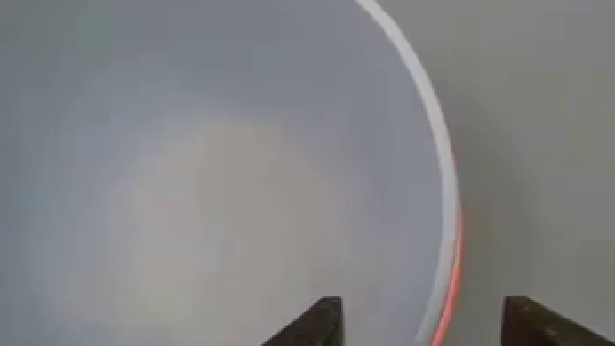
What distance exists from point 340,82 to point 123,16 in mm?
64

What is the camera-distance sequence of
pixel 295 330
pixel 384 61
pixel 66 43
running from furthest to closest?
pixel 66 43, pixel 384 61, pixel 295 330

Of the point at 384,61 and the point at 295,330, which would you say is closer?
the point at 295,330

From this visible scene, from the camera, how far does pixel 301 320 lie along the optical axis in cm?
9.2

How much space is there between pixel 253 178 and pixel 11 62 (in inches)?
3.00

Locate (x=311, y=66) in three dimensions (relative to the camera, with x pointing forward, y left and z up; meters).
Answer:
(0.167, -0.002, 0.030)

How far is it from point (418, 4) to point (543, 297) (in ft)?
0.485

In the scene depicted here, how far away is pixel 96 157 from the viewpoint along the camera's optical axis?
19.5 cm

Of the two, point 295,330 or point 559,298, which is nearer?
point 295,330

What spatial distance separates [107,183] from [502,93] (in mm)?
168

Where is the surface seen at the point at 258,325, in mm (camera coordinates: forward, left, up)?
(188, 16, -50)

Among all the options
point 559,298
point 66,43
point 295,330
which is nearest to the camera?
point 295,330

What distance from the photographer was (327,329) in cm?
8.7

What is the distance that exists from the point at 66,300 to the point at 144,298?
0.023 metres

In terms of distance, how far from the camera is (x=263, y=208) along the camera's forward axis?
0.198 m

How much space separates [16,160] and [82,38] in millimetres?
42

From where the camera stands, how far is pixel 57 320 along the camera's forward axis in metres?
0.183

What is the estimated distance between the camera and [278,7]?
0.158 metres

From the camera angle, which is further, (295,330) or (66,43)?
(66,43)

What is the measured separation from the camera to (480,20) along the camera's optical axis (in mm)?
268

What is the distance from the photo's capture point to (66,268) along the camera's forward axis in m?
0.190

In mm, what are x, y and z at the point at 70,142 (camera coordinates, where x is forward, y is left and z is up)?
(190, 73, 9)

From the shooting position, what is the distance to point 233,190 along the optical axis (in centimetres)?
20.1
